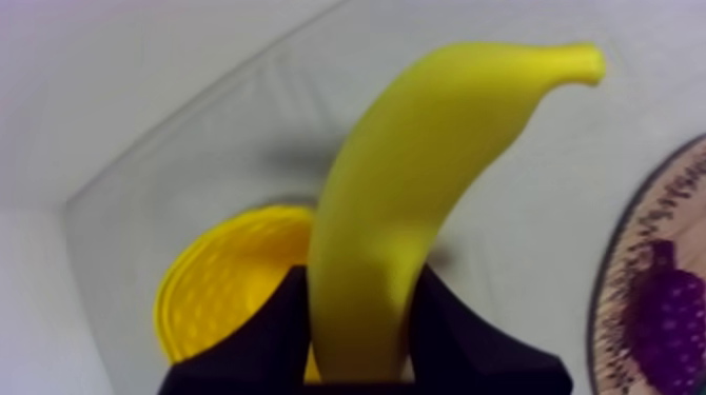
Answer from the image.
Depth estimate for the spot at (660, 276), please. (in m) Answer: The distance between the lens and the spot at (660, 276) is 0.260 m.
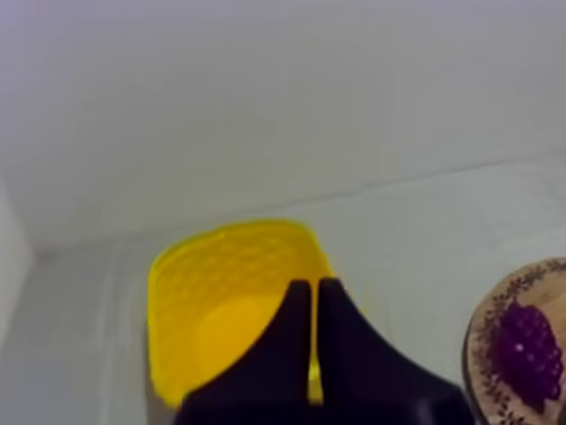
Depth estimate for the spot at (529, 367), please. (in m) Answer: The distance between the lens and the spot at (529, 367) is 0.370 m.
